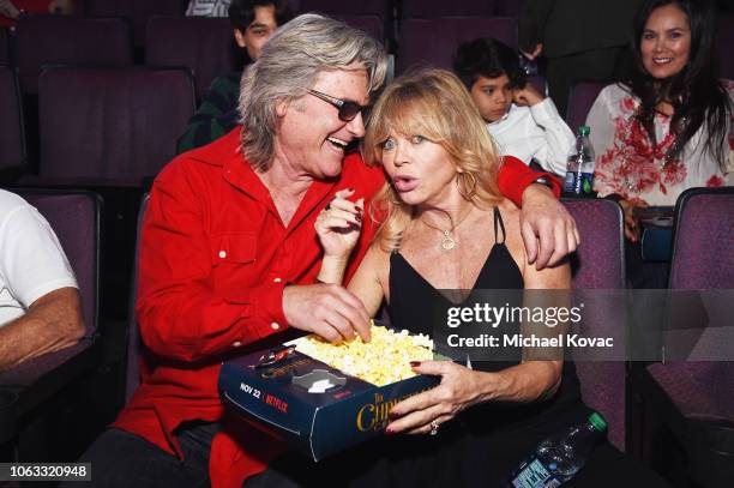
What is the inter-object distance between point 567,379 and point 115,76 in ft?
8.00

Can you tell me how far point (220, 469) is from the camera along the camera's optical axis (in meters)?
1.55

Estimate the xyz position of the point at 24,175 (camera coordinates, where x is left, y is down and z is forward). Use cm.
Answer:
(137, -27, 304)

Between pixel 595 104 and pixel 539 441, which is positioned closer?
pixel 539 441

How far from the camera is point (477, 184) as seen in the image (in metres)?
1.69

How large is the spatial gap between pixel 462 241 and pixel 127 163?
2.08 meters

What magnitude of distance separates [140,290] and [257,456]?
1.39 feet

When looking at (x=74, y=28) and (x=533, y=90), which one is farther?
(x=74, y=28)

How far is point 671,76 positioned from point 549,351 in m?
1.67

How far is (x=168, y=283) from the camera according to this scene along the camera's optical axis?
1.54 meters

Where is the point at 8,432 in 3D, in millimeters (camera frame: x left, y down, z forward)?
(633, 333, 1345)

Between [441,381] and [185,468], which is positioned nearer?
[441,381]

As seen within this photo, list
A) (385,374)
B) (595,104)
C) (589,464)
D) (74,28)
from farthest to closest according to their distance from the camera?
(74,28) → (595,104) → (589,464) → (385,374)

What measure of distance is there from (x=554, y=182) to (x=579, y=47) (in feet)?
7.58

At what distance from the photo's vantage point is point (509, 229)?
65.5 inches

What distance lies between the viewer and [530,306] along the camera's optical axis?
5.19 ft

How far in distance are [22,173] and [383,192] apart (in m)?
1.91

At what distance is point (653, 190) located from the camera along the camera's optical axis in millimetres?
2682

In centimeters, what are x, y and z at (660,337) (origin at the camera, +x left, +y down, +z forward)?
(-69, 22, 179)

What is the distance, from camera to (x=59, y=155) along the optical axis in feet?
10.9

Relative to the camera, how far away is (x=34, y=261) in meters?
1.68

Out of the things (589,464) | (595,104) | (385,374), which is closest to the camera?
(385,374)

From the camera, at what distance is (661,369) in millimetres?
1589
